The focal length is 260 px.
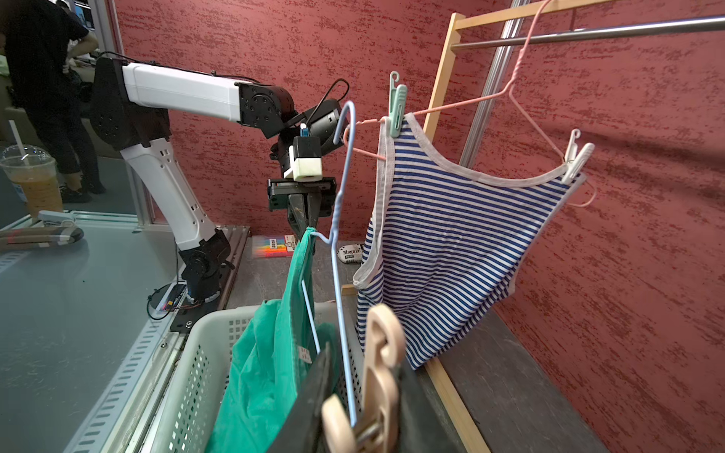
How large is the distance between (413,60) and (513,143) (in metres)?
0.360

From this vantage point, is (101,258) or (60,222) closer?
(101,258)

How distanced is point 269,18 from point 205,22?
0.151 m

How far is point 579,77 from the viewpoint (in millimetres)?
560

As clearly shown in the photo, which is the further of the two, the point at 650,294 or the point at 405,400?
the point at 650,294

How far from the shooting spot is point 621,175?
1.578 feet

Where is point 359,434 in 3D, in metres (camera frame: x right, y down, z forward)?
(-0.001, 0.049, 0.066)

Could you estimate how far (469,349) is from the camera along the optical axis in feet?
2.002

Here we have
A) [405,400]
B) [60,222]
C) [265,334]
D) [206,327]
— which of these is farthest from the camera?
[60,222]

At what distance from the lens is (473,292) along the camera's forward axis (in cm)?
44.7

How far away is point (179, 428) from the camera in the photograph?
0.316m

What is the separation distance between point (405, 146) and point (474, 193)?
128 mm

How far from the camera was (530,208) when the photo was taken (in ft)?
1.316

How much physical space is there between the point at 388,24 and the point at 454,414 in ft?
2.803

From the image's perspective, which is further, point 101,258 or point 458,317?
point 101,258

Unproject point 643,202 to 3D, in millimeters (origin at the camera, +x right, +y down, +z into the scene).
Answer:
(487, -40, 452)

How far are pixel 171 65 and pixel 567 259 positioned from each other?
103.4cm

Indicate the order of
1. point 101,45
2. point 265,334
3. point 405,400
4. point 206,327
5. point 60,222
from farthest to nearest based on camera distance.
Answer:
point 60,222 → point 101,45 → point 206,327 → point 265,334 → point 405,400

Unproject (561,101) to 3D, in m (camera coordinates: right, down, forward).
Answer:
(0.461, -0.270, 0.598)

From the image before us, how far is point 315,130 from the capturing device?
39.5 centimetres

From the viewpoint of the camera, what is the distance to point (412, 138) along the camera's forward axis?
339mm

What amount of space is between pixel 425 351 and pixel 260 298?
0.396 metres

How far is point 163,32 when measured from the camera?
59.6 cm
